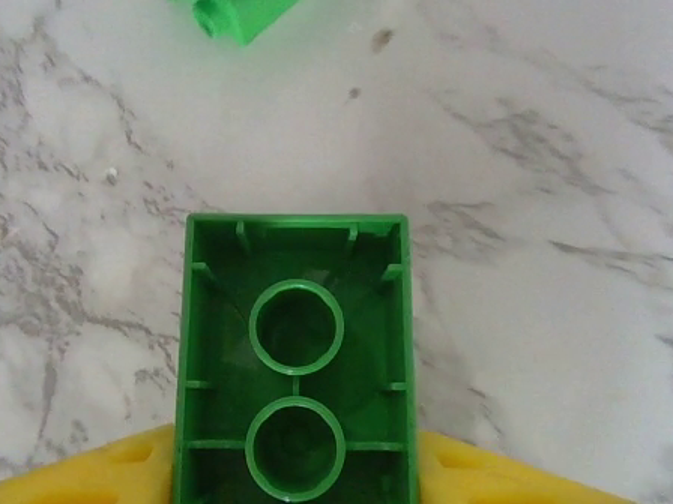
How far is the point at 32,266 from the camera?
0.13 m

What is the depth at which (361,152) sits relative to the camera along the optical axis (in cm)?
13.8

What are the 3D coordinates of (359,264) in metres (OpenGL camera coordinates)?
(0.004, -0.002, -0.095)

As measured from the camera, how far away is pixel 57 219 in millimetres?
135

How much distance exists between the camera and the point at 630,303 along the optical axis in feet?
0.42

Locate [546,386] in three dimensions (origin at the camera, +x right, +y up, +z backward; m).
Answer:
(0.043, -0.027, -0.125)

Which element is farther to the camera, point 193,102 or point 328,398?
point 193,102

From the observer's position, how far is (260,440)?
7.9 centimetres

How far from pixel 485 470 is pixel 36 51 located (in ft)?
0.47

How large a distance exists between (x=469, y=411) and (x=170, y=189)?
0.08m

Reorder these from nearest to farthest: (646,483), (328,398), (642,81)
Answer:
(328,398), (646,483), (642,81)

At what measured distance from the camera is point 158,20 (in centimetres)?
14.8

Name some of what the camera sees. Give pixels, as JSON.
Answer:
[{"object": "long green brick", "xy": [298, 362]}]

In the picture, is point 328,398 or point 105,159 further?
point 105,159

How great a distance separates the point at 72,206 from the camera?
0.445ft

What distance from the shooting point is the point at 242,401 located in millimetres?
90

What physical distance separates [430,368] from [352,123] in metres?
0.06

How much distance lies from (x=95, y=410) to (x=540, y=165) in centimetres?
11.2
